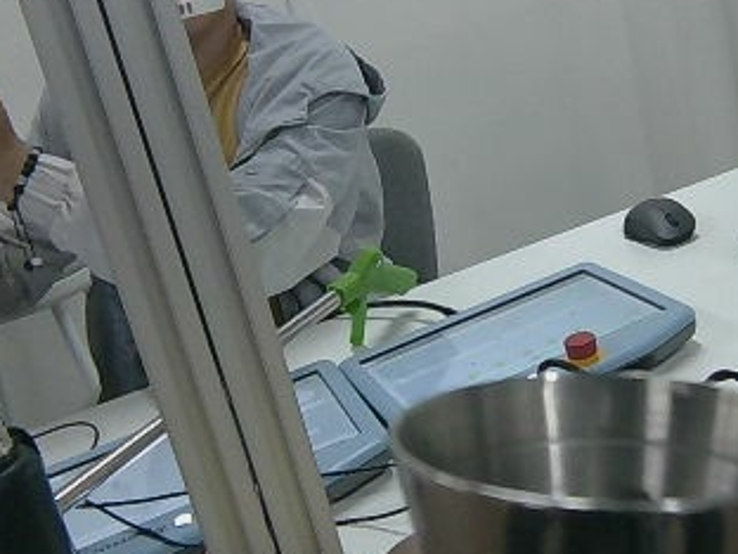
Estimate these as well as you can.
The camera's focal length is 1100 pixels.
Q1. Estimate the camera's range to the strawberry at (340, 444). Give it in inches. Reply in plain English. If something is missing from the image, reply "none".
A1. none

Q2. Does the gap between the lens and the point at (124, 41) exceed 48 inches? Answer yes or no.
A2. no

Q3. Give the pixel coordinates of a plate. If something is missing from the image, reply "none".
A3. none

